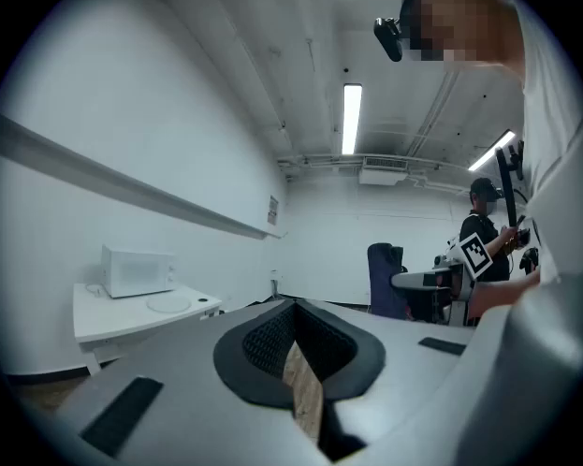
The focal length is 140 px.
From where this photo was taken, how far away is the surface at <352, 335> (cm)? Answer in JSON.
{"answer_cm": 5.7}
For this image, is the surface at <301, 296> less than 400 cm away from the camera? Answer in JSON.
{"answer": true}
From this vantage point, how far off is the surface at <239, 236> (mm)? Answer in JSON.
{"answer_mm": 2148}
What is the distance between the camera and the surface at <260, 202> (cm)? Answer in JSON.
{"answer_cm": 242.7}
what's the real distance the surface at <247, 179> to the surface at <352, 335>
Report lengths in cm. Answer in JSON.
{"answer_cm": 223.9}
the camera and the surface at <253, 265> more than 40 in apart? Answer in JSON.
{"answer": true}
